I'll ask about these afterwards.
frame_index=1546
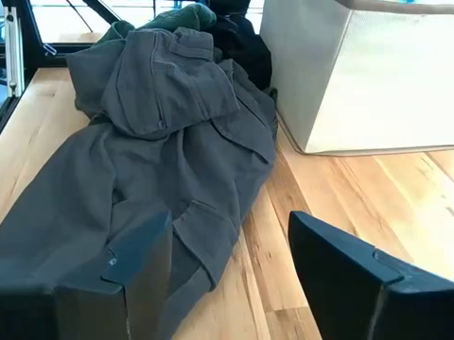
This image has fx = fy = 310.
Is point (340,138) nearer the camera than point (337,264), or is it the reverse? Point (337,264).
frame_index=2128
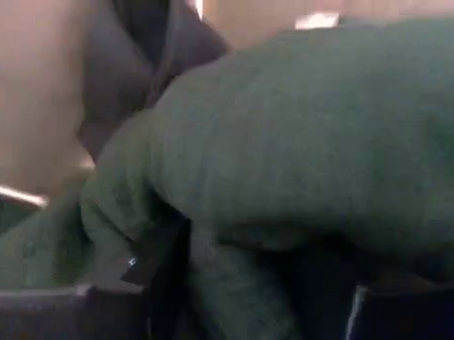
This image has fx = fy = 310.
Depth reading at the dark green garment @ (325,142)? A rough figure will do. Roughly 0.07 m.
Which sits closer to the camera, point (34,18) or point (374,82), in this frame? Point (374,82).
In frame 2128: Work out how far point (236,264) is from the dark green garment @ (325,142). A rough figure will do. Roughly 0.04 m.
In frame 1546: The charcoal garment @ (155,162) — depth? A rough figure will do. Roughly 0.37 m.
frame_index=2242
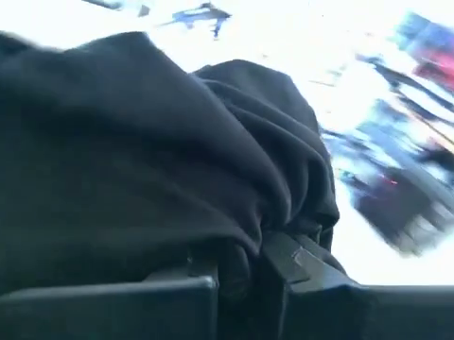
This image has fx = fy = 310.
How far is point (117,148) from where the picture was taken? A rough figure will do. Roughly 0.08 m.
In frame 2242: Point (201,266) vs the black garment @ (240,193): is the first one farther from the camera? No.
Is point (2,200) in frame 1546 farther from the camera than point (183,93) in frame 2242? Yes.
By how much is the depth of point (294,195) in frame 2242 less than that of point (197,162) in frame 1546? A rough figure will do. 0.27 m.
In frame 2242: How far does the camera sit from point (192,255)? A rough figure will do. Roughly 0.07 m.
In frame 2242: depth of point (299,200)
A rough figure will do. Roughly 0.10 m.
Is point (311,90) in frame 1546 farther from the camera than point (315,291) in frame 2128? Yes.
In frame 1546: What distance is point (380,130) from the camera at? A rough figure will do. Roughly 0.42 m.
